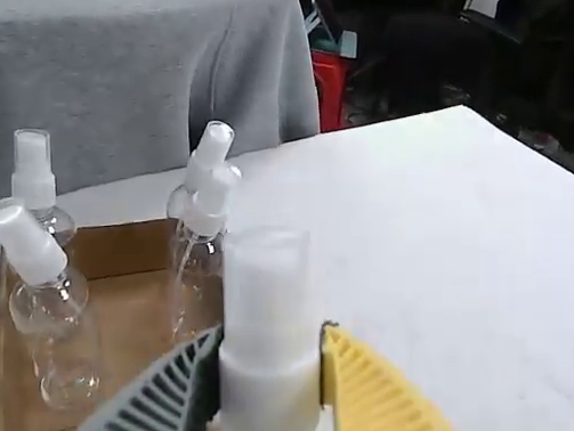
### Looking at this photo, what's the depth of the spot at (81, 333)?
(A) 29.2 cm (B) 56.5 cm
(A)

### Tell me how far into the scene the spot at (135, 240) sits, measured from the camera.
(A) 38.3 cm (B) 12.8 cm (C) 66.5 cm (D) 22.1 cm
(A)

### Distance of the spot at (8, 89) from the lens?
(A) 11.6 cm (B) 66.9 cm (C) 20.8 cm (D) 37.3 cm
(D)

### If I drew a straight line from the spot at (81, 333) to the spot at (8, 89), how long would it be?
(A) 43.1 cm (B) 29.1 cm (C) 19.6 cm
(C)

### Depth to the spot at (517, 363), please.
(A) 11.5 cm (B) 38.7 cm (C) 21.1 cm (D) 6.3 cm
(B)

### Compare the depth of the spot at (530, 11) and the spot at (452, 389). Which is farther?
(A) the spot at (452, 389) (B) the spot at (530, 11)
(B)

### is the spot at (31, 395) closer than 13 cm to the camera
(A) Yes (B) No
(B)

